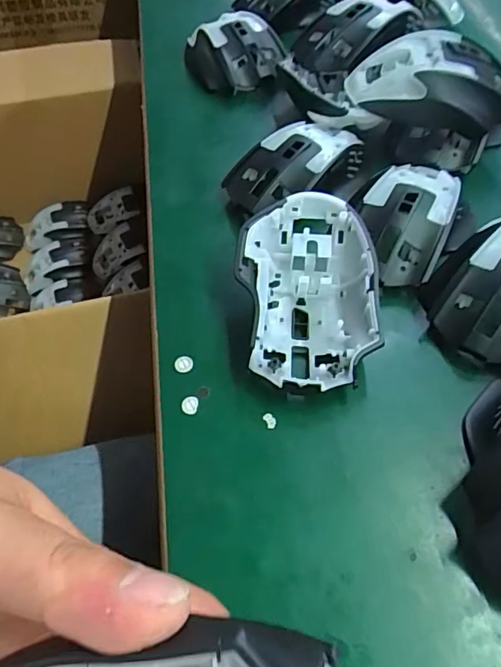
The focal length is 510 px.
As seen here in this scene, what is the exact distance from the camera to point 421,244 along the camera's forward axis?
306 mm

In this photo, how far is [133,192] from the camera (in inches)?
28.75

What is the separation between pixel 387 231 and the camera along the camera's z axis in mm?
306

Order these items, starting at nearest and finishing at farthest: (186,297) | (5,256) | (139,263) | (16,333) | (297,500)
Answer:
(297,500) → (186,297) → (16,333) → (139,263) → (5,256)

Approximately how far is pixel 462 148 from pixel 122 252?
0.474 m

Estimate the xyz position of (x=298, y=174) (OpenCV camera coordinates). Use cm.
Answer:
(3.2, -10.5, 33.4)

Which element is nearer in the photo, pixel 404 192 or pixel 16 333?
pixel 404 192

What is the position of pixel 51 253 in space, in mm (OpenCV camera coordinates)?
(-285, -115, 723)

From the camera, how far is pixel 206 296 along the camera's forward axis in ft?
1.064

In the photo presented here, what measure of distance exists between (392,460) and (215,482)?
0.292 feet

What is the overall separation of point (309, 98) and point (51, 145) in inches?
17.71

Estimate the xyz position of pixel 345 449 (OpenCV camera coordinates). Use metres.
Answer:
(0.049, 0.059, 0.268)

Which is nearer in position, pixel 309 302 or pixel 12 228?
pixel 309 302

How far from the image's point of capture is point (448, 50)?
0.328m

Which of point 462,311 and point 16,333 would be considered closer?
point 462,311

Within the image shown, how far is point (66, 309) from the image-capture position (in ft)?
1.516

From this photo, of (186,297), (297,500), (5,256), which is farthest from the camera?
(5,256)

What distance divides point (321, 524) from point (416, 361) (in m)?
0.106

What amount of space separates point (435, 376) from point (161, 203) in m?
0.221

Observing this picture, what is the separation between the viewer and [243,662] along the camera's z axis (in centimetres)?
12.1

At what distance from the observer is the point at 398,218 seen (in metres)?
0.307

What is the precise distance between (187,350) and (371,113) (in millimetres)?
205

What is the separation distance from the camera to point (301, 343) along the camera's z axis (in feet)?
0.968
